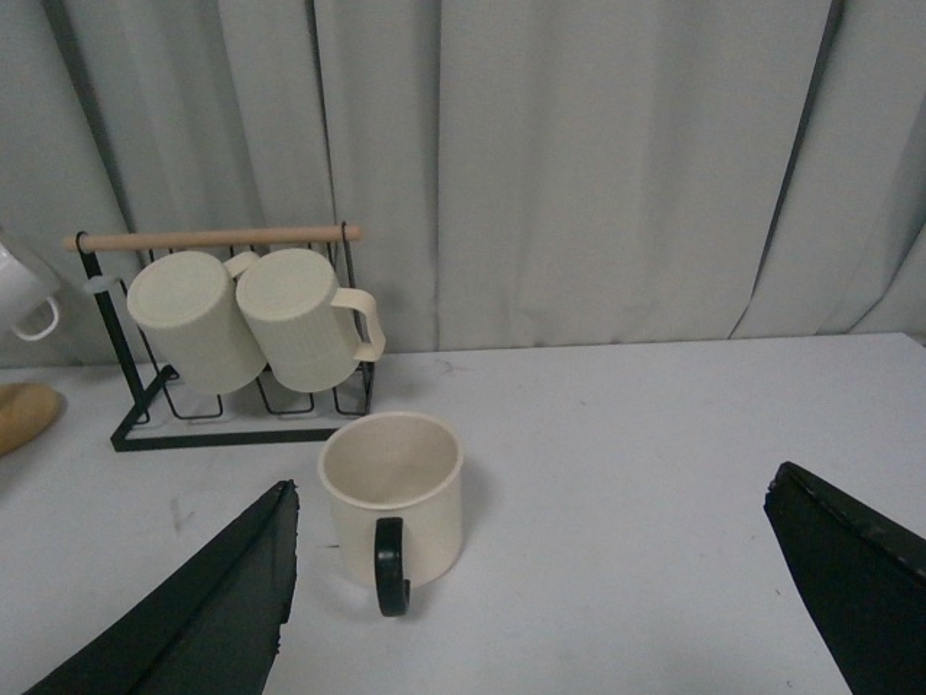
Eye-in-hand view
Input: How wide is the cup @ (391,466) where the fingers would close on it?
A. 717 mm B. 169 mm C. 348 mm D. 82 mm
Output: D
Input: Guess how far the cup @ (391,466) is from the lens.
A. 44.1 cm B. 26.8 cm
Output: A
